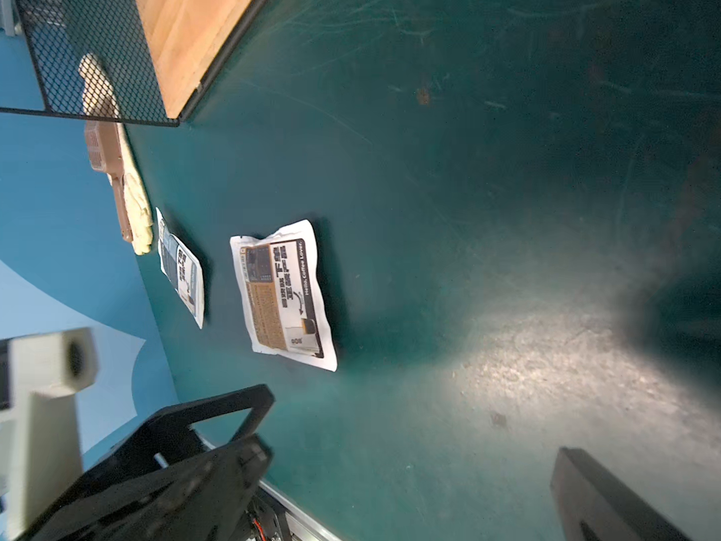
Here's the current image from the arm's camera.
<question>From the tips of the fingers, how far forward along the approach axis is the wooden board seen at (188, 28) (mm)?</question>
<answer>242</answer>
<question>Check the wrist cam and decide if the hand goes up or down to aim at the wooden board seen at (188, 28).</question>
<answer>up</answer>
<question>I'm aiming for the wooden board seen at (188, 28): left or right from here?</question>
<answer>left</answer>
